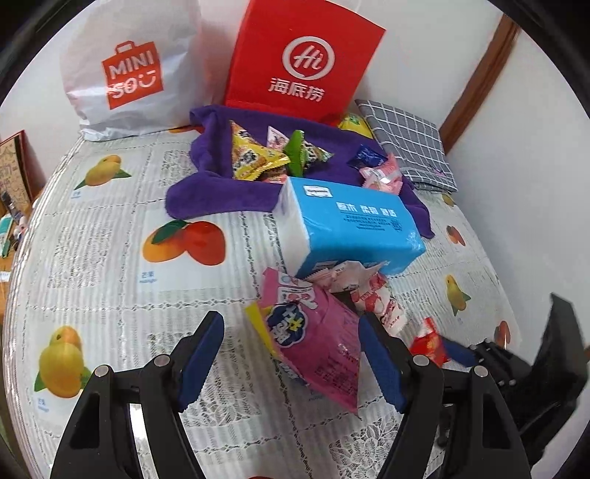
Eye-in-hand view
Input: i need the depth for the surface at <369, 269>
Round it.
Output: Approximately 7 inches.
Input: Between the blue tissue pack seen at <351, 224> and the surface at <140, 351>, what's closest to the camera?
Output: The surface at <140, 351>.
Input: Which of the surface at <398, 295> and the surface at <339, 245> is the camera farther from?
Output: The surface at <398, 295>.
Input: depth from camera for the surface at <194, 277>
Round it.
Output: Approximately 7 inches.
